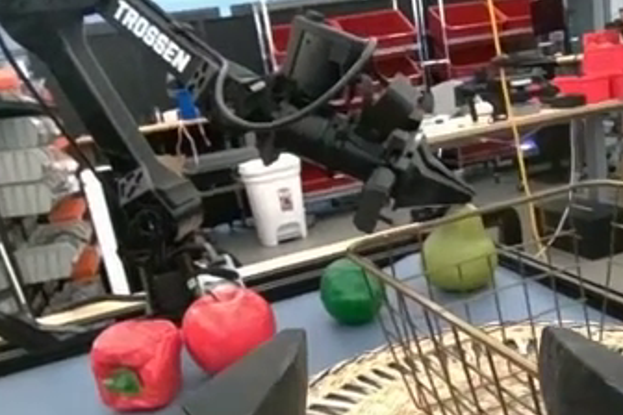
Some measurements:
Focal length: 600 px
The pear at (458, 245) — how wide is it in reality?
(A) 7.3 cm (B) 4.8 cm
(A)
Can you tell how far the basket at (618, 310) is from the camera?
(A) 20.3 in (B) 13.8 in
(A)
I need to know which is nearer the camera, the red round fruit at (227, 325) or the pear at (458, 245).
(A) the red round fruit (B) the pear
(A)
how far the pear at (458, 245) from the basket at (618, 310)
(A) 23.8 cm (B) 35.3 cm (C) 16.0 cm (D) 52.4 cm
(C)
